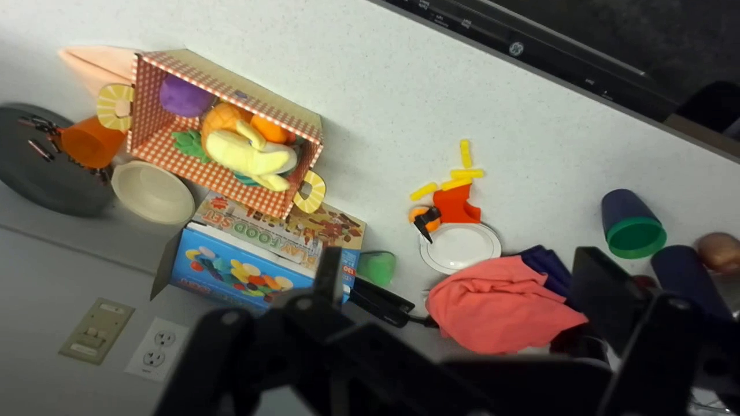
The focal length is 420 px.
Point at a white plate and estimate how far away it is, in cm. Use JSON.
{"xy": [466, 244], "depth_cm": 81.1}
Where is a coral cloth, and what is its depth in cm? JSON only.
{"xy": [494, 309], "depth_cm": 87.0}
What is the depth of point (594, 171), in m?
0.683
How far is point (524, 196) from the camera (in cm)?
73.4
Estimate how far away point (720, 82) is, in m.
1.398
